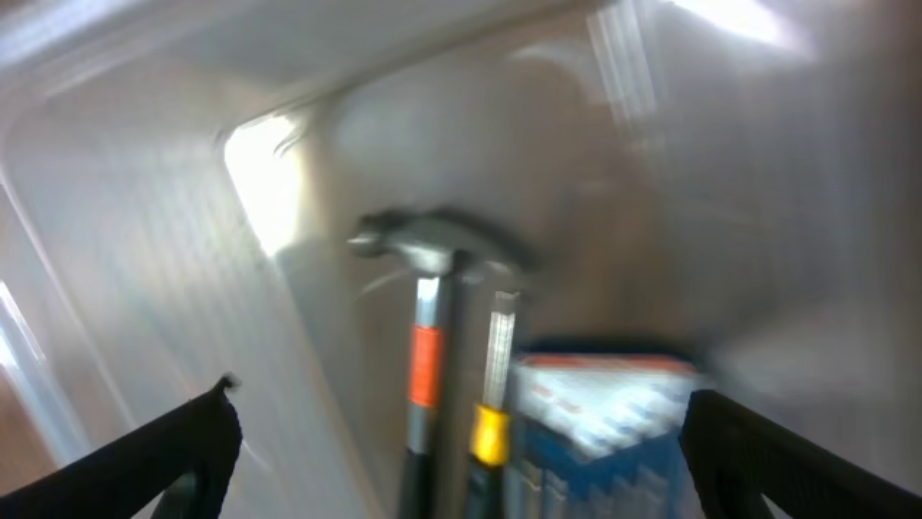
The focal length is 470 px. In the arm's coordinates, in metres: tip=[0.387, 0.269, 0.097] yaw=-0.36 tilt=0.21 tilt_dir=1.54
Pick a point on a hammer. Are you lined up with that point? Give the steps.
Hammer: pixel (447, 242)
Spot straight below the gripper: (475, 283)
Offset right in the image ≈ -0.012 m
Offset up in the image ≈ 0.017 m
Image right, in the arm's axes = (cos(yaw), sin(yaw)) = (cos(-0.36), sin(-0.36)) = (0.936, -0.352)
Image up, in the arm's axes = (-sin(yaw), cos(yaw)) = (0.352, 0.936)
Move = offset right × image right + offset up × image up = -0.012 × (0.936, -0.352) + 0.017 × (0.352, 0.936) = (-0.005, 0.020) m
Goal = tip + move = (0.387, 0.269) + (-0.005, 0.020) = (0.382, 0.289) m
Distance to move = √((-0.005)² + 0.020²) = 0.021 m
Lined up (within 0.02 m)? 0.021 ≥ 0.02, so no
